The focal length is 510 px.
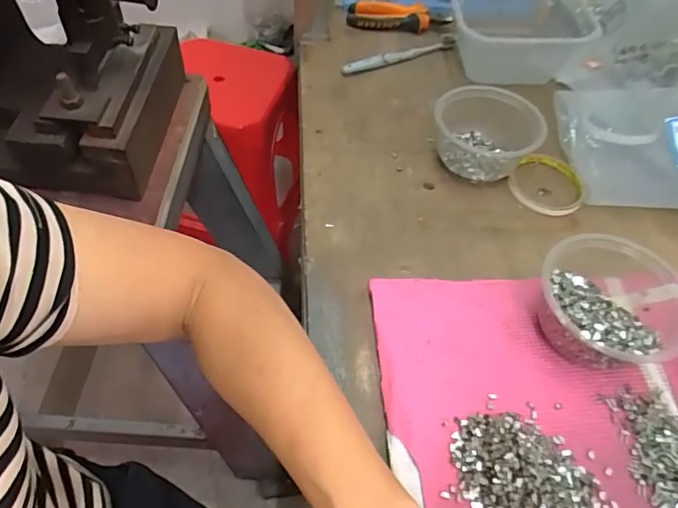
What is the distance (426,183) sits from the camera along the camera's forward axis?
1.842ft

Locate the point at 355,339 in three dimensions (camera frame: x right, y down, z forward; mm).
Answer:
(14, 75, 443)

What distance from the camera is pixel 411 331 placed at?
43.7 centimetres

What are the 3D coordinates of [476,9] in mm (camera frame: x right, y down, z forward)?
(200, -357, 756)

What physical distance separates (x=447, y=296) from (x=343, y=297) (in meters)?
0.094

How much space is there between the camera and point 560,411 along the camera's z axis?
40.5 centimetres

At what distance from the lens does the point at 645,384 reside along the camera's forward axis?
42.1cm

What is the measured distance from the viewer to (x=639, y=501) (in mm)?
366

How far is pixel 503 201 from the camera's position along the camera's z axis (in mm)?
552

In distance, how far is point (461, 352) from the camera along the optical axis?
1.410ft

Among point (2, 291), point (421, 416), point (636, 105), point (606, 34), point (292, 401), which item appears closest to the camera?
point (2, 291)

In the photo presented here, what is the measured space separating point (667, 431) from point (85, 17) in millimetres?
628

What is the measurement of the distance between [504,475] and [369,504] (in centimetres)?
13.2

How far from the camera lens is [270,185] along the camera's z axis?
1.179 metres

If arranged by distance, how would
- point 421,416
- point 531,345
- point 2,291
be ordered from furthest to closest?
1. point 531,345
2. point 421,416
3. point 2,291

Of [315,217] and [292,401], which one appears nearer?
[292,401]

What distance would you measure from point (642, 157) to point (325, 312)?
1.326ft

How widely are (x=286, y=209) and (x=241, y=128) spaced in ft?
0.901

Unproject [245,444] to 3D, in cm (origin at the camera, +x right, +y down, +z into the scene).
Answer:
(-16.8, 34.0, 89.0)

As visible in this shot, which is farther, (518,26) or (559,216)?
(518,26)

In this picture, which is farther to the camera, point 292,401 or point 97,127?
point 97,127

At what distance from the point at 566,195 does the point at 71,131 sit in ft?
1.726

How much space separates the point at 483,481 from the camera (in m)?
0.359
